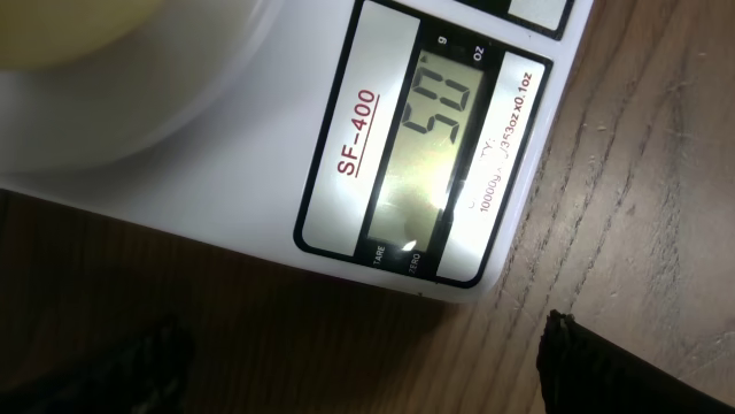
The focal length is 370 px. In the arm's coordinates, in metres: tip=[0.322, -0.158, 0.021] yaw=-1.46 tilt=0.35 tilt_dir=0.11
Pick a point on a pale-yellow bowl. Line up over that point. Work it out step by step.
Pale-yellow bowl: pixel (54, 30)
Going straight down, the gripper lands at: (365, 298)
Error right in the picture ≈ -0.063 m
Error up in the picture ≈ 0.070 m
Picture right, in the arm's axes = (cos(yaw), sin(yaw)) = (cos(-1.46), sin(-1.46)) = (0.111, -0.994)
Picture up, in the arm's axes = (-sin(yaw), cos(yaw)) = (0.994, 0.111)
Move = error right * picture right + error up * picture up = -0.063 * (0.111, -0.994) + 0.070 * (0.994, 0.111) = (0.063, 0.070) m
Goal = tip + move = (0.322, -0.158) + (0.063, 0.070) = (0.385, -0.088) m
Distance to move = sqrt(0.063^2 + 0.070^2) = 0.094 m
Lined up before moving (within 0.02 m)? 0.094 >= 0.02, so no
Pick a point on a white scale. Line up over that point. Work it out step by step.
White scale: pixel (350, 170)
Going straight down, the gripper lands at: (365, 298)
Error right in the picture ≈ -0.004 m
Error up in the picture ≈ 0.043 m
Picture right, in the arm's axes = (cos(yaw), sin(yaw)) = (cos(-1.46), sin(-1.46)) = (0.111, -0.994)
Picture up, in the arm's axes = (-sin(yaw), cos(yaw)) = (0.994, 0.111)
Move = error right * picture right + error up * picture up = -0.004 * (0.111, -0.994) + 0.043 * (0.994, 0.111) = (0.042, 0.009) m
Goal = tip + move = (0.322, -0.158) + (0.042, 0.009) = (0.364, -0.149) m
Distance to move = sqrt(0.042^2 + 0.009^2) = 0.043 m
Lined up before moving (within 0.02 m)? 0.043 >= 0.02, so no
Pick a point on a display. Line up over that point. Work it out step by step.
Display: pixel (442, 96)
Going straight down, the gripper lands at: (365, 298)
Error right in the picture ≈ 0.019 m
Error up in the picture ≈ 0.063 m
Picture right, in the arm's axes = (cos(yaw), sin(yaw)) = (cos(-1.46), sin(-1.46)) = (0.111, -0.994)
Picture up, in the arm's axes = (-sin(yaw), cos(yaw)) = (0.994, 0.111)
Move = error right * picture right + error up * picture up = 0.019 * (0.111, -0.994) + 0.063 * (0.994, 0.111) = (0.065, -0.012) m
Goal = tip + move = (0.322, -0.158) + (0.065, -0.012) = (0.387, -0.170) m
Distance to move = sqrt(0.065^2 + (-0.012)^2) = 0.066 m
Lined up before moving (within 0.02 m)? 0.066 >= 0.02, so no
